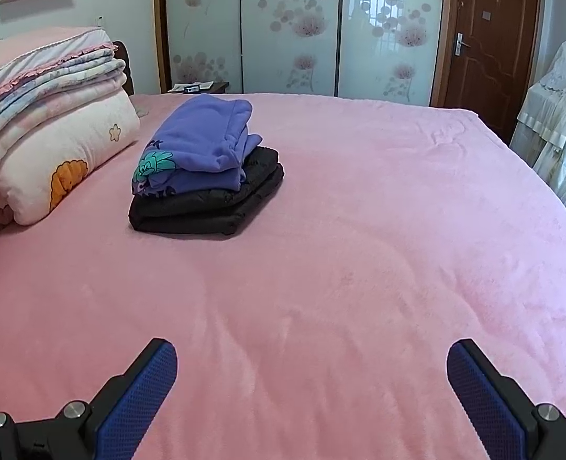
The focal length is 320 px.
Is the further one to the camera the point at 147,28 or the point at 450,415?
the point at 147,28

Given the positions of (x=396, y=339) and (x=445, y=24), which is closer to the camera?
(x=396, y=339)

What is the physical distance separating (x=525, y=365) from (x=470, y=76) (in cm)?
266.7

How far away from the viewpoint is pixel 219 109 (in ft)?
2.03

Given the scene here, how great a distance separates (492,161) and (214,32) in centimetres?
194.8

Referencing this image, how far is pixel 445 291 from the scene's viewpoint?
1.360ft

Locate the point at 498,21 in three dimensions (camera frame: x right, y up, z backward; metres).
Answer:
(1.709, 1.781, -1.784)

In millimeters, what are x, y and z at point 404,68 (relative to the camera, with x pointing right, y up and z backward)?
(775, 1080, -1829)

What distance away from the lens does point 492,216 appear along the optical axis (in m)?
0.59

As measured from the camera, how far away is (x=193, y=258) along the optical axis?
0.50 metres

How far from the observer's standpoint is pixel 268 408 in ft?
0.95

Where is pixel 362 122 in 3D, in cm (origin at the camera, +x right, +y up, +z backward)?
(28.9, 40.3, -112.9)

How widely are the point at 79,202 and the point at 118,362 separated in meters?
0.53

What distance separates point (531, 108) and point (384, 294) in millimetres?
1819

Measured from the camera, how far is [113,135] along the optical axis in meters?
0.90

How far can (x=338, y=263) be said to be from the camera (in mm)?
474

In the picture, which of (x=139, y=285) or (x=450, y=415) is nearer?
(x=450, y=415)

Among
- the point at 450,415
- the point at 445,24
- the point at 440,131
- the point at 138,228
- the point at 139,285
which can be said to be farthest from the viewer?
the point at 445,24

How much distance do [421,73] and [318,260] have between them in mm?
1926

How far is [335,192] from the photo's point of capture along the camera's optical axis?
0.67 metres

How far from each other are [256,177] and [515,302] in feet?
1.62

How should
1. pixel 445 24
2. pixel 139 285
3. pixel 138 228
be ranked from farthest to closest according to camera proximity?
pixel 445 24, pixel 138 228, pixel 139 285

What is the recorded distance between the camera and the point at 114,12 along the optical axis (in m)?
1.43
